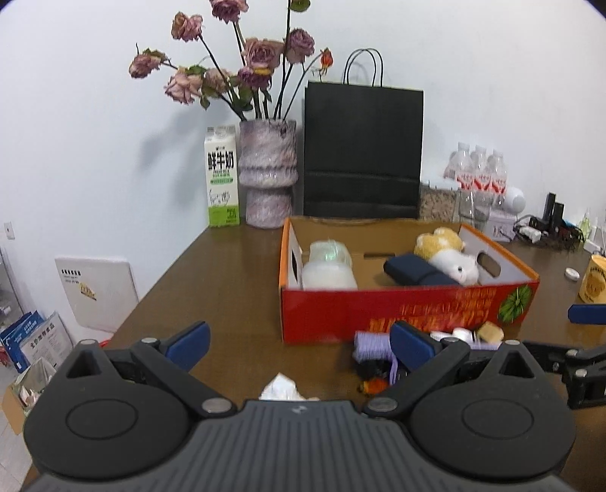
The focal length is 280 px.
Prompt: Write the position of the crumpled tissue relative to the camera as x, y, z, in centimeters, using the axes x right, y down, z forward.
Response: (-1.5, 11.5, 22.2)

